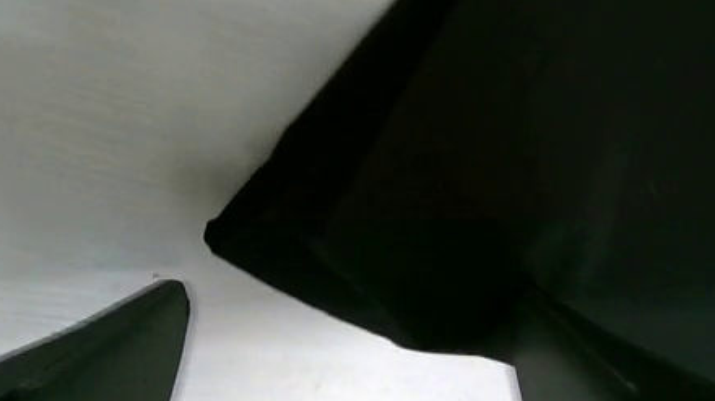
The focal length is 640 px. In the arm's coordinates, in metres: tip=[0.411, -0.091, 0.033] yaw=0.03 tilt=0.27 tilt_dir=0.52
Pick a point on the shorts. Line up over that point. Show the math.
Shorts: at (576, 106)
Going straight down, the gripper lands at: (335, 261)
Error right in the picture ~ 0.054 m
Error up in the picture ~ 0.038 m
Picture right, in the arm's axes = (cos(yaw), sin(yaw)) = (cos(0.03), sin(0.03)) = (1.000, 0.030)
Picture up, in the arm's axes = (-sin(yaw), cos(yaw)) = (-0.030, 1.000)
Move = error right * picture right + error up * picture up = 0.054 * (1.000, 0.030) + 0.038 * (-0.030, 1.000) = (0.053, 0.040) m
Goal = tip + move = (0.411, -0.091) + (0.053, 0.040) = (0.464, -0.051) m
Length of the move = sqrt(0.053**2 + 0.040**2) = 0.066 m
Lined up before the move (within 0.02 m)? 0.066 >= 0.02, so no
